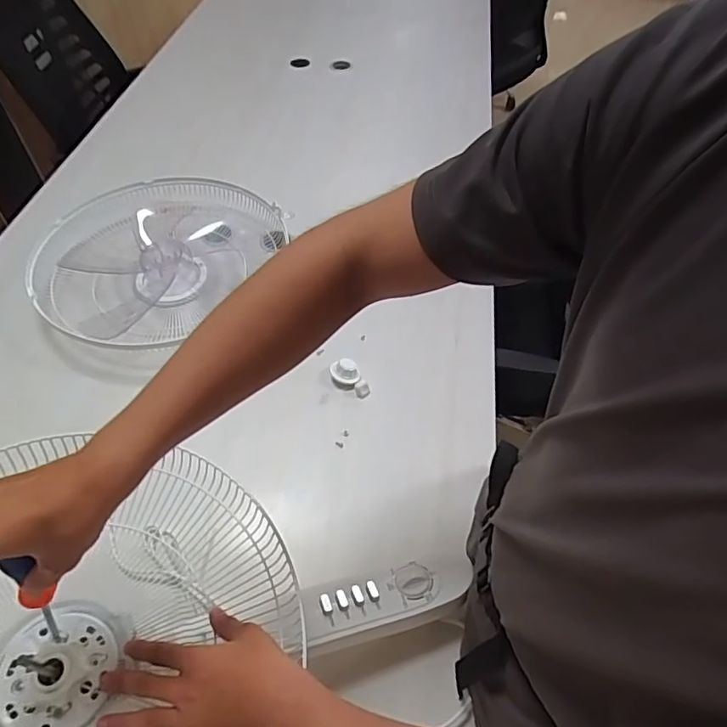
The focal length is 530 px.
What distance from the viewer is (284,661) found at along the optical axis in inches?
17.31

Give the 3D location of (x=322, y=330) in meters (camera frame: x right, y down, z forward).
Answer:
(-0.033, -0.026, 0.425)

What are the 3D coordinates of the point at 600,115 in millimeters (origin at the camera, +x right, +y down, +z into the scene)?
(120, -126, 271)

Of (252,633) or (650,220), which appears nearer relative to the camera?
(650,220)

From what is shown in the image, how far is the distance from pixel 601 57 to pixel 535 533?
31.0 centimetres

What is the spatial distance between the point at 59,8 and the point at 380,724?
170.1cm

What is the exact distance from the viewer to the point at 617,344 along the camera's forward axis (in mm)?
297

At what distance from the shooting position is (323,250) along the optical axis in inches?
15.52

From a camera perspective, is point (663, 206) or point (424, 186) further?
point (424, 186)

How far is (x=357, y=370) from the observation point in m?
0.857

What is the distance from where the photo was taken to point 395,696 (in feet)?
1.965

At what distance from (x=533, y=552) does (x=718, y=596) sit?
0.583ft

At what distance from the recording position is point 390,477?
78.7 centimetres

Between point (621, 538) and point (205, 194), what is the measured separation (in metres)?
1.076

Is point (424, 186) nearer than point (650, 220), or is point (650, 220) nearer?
point (650, 220)

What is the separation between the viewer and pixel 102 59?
1.460 m

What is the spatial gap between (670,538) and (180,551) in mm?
599

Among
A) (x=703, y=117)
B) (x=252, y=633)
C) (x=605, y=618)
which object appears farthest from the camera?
(x=252, y=633)

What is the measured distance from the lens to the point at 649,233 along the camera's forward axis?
26.9 centimetres

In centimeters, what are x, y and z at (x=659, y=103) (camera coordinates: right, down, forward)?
(14.0, -12.3, 25.2)

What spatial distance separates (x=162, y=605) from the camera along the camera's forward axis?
66.1 cm

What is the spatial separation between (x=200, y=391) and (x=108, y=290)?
654 mm

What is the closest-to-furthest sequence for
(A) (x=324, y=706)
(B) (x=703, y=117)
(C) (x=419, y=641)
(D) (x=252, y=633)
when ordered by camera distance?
(B) (x=703, y=117)
(A) (x=324, y=706)
(D) (x=252, y=633)
(C) (x=419, y=641)
